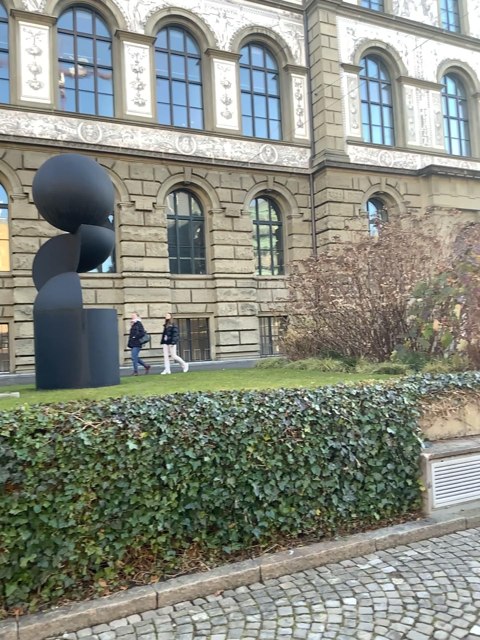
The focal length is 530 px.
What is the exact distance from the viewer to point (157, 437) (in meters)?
3.77

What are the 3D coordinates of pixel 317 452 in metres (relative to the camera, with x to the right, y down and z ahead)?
(0.64, 1.13, 4.30)

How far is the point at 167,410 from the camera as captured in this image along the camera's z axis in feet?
12.9

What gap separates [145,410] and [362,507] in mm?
1998

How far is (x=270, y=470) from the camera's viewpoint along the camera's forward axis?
4102 mm

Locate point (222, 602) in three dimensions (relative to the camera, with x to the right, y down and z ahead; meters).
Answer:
(-0.10, 1.80, 3.30)

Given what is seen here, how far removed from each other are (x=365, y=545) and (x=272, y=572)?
2.75 ft

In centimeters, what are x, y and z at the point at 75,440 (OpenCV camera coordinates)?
(-109, 84, 352)

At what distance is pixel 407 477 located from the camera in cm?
462

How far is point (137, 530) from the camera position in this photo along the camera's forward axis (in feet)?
11.8

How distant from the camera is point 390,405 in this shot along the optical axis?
469cm

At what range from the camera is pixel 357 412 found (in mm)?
4586

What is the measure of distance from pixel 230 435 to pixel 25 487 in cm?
146

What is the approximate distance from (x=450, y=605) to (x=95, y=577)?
2.23 meters

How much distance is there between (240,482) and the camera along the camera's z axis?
3.95 m

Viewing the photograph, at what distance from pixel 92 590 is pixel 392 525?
2400 mm

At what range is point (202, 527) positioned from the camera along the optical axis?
380cm
